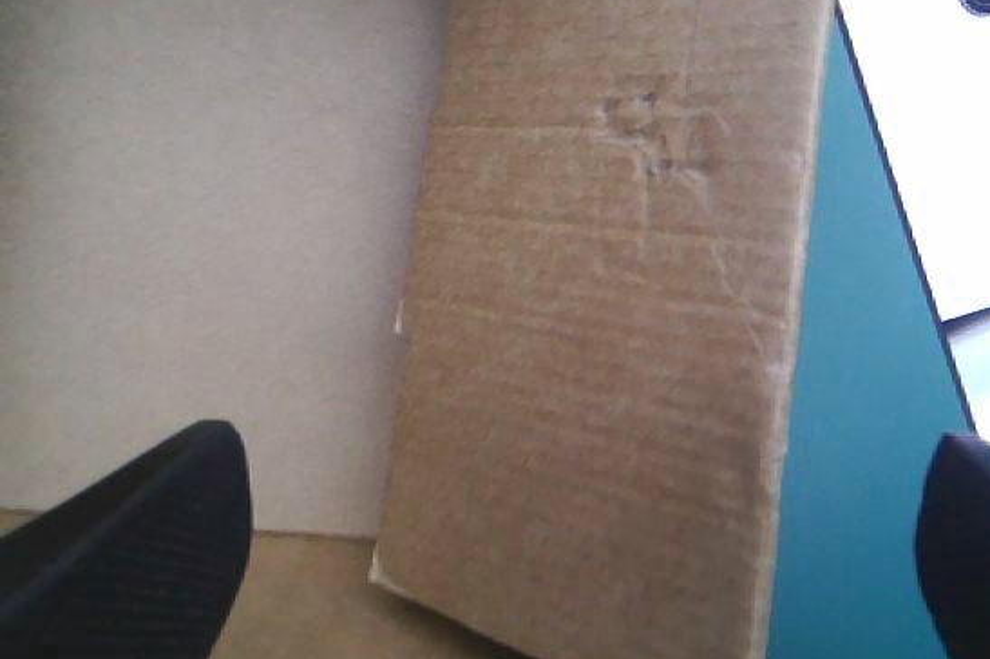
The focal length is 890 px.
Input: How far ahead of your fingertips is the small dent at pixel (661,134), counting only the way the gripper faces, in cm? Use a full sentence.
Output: The axial distance from the jaws to the small dent at pixel (661,134) is 8.2 cm.
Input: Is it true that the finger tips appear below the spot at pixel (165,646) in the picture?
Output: No.
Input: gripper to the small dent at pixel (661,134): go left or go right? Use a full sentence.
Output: The small dent at pixel (661,134) is positioned to the gripper's right.
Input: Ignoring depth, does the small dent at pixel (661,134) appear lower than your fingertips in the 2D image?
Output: No.
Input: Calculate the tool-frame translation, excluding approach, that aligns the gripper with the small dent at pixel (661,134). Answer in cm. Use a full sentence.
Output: The alignment correction needed for the small dent at pixel (661,134) in the gripper's frame is 1.6 cm right and 3.0 cm up.
